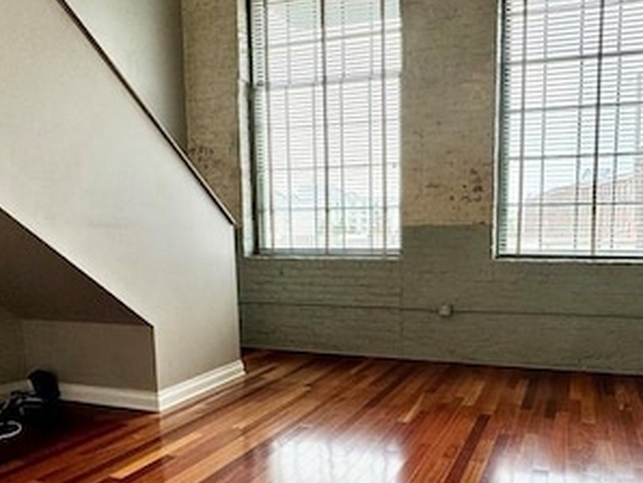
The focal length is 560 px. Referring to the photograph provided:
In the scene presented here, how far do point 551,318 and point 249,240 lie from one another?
8.98ft

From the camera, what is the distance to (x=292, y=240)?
17.1 feet

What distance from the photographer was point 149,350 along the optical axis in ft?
10.8

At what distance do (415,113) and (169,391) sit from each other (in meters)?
2.75

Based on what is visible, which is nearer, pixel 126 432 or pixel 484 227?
pixel 126 432

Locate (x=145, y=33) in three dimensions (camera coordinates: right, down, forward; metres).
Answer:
(-1.42, -1.70, 5.16)

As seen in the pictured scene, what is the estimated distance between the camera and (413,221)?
4.49 m

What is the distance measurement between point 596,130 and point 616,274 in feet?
3.56

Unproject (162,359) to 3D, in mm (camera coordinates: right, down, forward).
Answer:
(-894, 706, 3313)

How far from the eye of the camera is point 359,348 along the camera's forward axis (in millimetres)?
4725

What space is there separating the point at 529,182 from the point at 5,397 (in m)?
3.85

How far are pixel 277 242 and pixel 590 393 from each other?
3.02 m

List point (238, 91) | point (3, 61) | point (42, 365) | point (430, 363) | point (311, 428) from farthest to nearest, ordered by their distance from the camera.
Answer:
point (238, 91), point (430, 363), point (42, 365), point (311, 428), point (3, 61)

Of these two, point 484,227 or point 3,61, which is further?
point 484,227

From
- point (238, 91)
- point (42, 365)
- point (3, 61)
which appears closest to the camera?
point (3, 61)

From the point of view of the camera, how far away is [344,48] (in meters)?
4.98

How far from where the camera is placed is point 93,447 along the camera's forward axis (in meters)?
2.78

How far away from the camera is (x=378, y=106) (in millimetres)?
4804

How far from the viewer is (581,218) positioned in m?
4.07

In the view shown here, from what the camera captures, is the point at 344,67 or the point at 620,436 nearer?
the point at 620,436

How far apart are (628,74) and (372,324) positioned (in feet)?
8.89

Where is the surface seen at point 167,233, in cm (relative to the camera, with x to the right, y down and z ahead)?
(-84, -1, 332)

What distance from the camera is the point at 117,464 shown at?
2559 mm
